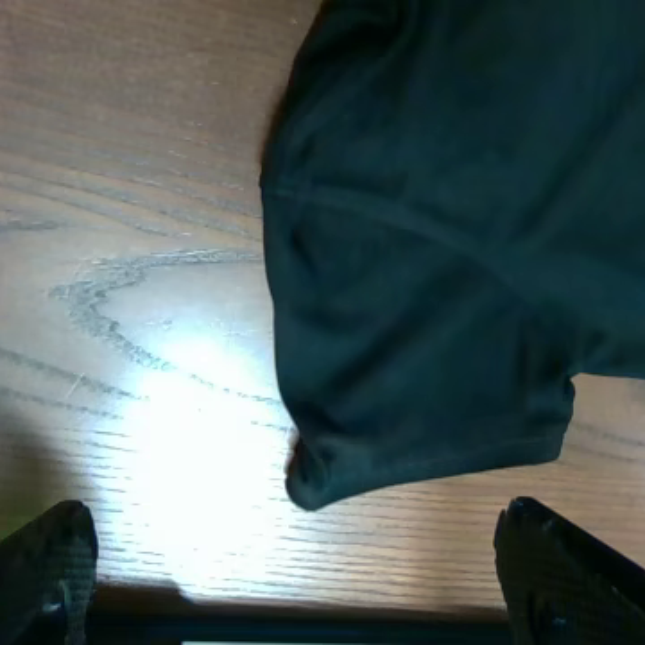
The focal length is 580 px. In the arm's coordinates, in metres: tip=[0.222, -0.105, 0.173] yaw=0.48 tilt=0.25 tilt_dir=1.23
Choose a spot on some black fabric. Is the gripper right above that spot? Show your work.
Black fabric: pixel (567, 171)
Going straight down, the gripper lands at: (223, 284)
Error right in the picture ≈ 0.165 m
Error up in the picture ≈ 0.051 m
Picture right, in the arm's axes = (cos(yaw), sin(yaw)) = (cos(0.48), sin(0.48)) = (0.887, 0.462)
Picture up, in the arm's axes = (-sin(yaw), cos(yaw)) = (-0.462, 0.887)
Move = error right × picture right + error up × picture up = 0.165 × (0.887, 0.462) + 0.051 × (-0.462, 0.887) = (0.123, 0.121) m
Goal = tip + move = (0.222, -0.105) + (0.123, 0.121) = (0.345, 0.016) m
Length of the move = √(0.123² + 0.121²) = 0.173 m
Lined up (within 0.02 m)? 0.173 ≥ 0.02, so no
